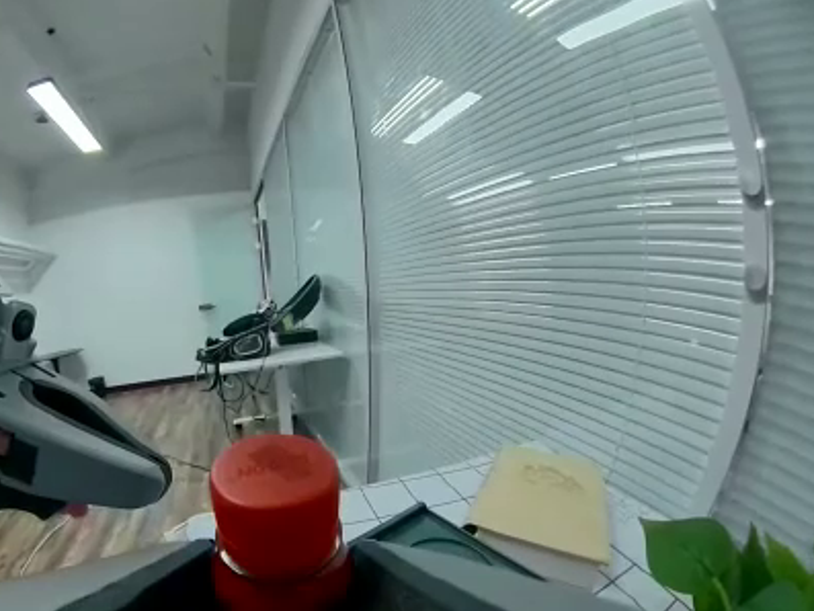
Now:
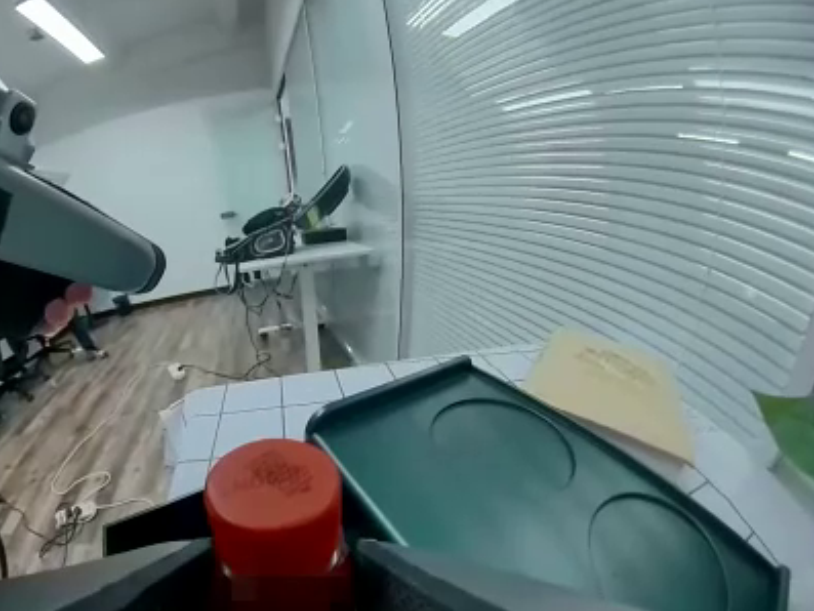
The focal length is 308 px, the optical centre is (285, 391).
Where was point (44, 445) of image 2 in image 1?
[12, 529]
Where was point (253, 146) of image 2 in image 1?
[231, 243]
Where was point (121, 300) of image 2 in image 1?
[97, 382]
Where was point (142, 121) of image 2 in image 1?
[130, 213]
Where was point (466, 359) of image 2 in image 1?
[421, 505]
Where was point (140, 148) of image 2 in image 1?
[126, 238]
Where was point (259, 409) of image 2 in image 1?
hidden
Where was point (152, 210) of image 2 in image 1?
[134, 297]
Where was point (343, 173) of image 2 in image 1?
[314, 283]
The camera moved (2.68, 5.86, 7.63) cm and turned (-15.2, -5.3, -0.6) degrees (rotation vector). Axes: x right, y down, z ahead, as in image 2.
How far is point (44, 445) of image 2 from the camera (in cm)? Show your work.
In image 1: (12, 529)
Lens distortion: too large to triangulate
Depth: about 165.4 cm
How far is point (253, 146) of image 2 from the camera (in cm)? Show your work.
In image 1: (231, 243)
Lens distortion: too large to triangulate
Depth: about 320.9 cm
